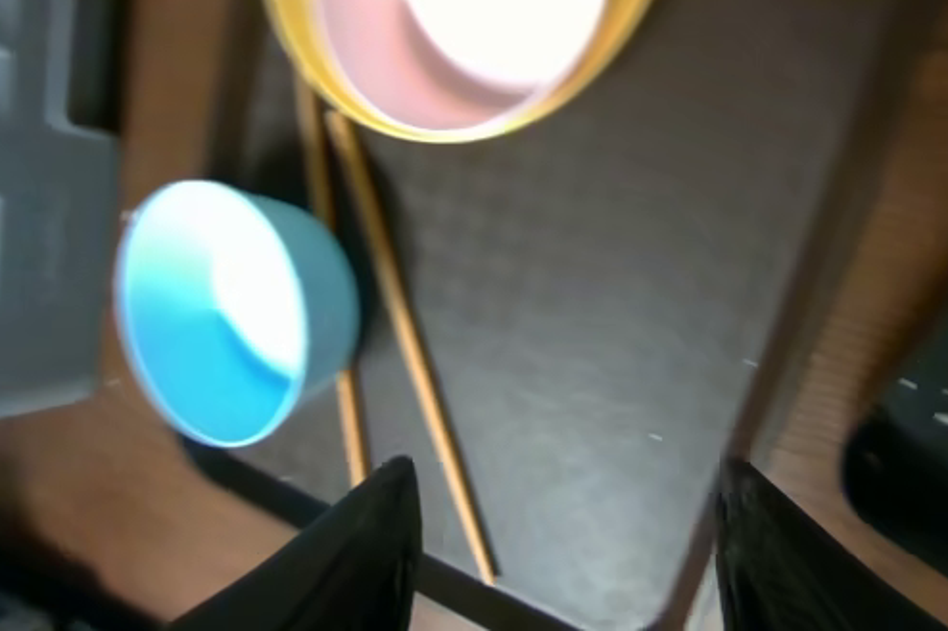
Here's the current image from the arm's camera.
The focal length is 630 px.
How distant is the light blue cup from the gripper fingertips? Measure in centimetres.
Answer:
30.3
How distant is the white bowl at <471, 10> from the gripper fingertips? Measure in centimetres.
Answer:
23.6
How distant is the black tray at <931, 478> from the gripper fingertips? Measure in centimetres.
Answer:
20.9
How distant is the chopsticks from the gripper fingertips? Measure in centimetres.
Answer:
22.0
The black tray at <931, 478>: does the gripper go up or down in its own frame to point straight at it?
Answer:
down
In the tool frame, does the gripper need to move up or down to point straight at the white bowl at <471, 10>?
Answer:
up
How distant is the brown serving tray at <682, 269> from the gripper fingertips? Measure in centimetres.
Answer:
17.7
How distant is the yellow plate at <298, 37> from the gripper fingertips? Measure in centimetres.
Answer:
26.7
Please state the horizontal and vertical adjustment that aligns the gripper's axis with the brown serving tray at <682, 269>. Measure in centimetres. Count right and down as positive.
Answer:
(5.0, 3.2)
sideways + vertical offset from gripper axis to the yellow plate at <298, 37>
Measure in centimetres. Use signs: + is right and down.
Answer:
(-12.1, -5.6)
